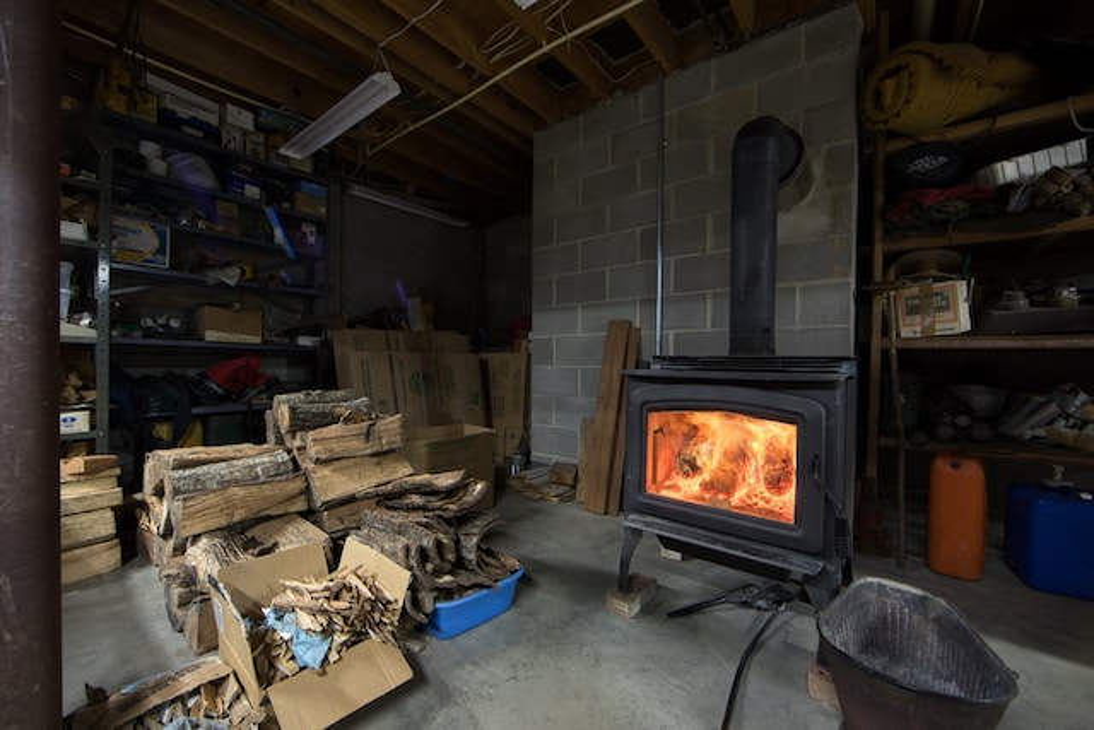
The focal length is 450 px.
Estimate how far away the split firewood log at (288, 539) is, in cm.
176.0
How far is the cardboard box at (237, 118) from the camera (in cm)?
311.2
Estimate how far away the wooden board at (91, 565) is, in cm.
191.3
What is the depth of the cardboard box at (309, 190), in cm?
353.1
